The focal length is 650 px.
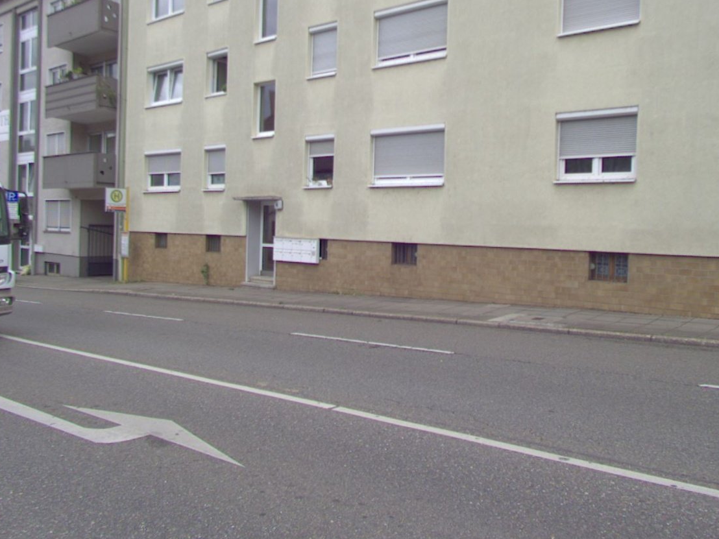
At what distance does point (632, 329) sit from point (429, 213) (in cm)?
578

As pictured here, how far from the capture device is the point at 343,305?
1514 cm

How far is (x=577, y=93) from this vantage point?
12.6 metres

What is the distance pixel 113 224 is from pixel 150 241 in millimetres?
5438

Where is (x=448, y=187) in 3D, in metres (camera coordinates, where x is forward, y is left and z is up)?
(14.57, -2.03, 1.82)

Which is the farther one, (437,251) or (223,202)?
(223,202)

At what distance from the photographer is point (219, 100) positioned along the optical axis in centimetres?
1995

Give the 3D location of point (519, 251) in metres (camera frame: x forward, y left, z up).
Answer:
(13.58, -3.39, 0.38)

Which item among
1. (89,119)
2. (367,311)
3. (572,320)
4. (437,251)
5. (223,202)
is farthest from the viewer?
(89,119)

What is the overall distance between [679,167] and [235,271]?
12.7 m

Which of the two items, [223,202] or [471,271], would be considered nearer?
[471,271]

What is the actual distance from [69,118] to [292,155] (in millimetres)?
12394

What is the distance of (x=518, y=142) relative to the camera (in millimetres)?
13415

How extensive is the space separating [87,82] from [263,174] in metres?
9.40

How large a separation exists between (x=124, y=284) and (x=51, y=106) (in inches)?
317

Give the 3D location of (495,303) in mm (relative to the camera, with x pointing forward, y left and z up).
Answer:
(13926, -2929, -712)

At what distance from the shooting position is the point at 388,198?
15739 millimetres

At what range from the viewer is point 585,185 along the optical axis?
1253 centimetres

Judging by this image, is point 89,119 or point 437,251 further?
point 89,119

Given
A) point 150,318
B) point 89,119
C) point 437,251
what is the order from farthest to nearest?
point 89,119 → point 437,251 → point 150,318

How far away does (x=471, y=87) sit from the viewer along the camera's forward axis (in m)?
14.1

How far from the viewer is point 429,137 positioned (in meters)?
15.0

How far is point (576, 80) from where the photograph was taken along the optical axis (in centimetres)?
1258
